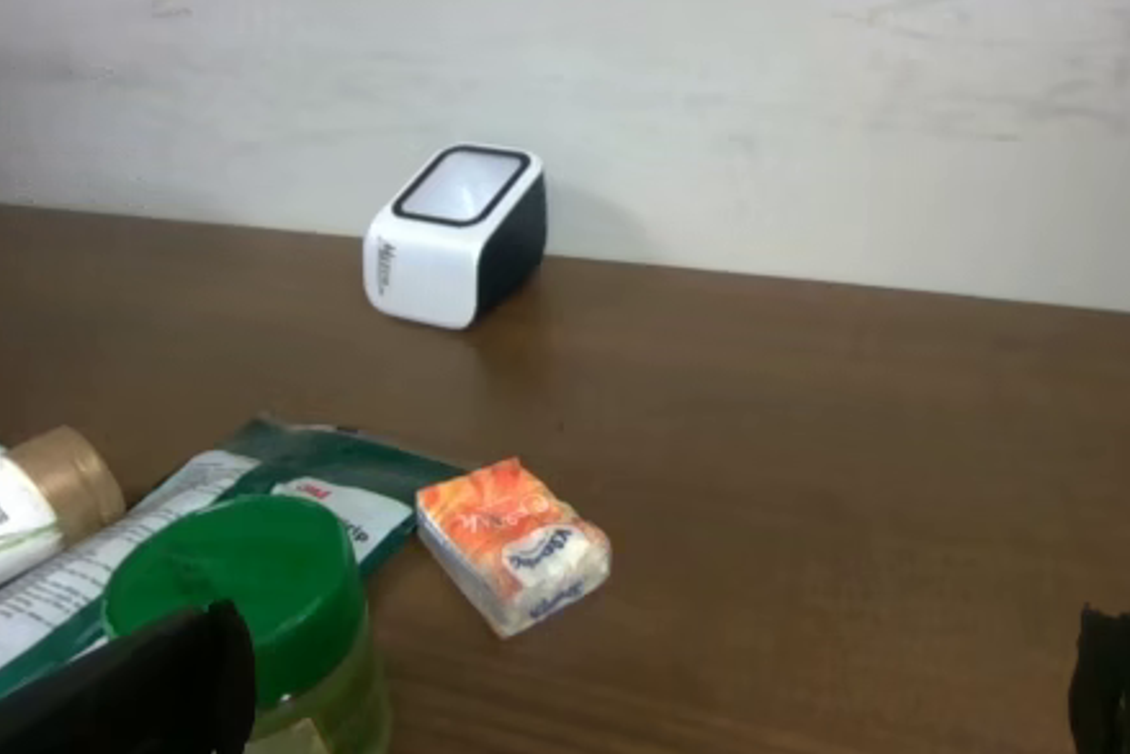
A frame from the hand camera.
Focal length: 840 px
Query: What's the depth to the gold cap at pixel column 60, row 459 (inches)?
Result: 13.7 in
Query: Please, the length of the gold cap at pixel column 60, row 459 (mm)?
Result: 46 mm
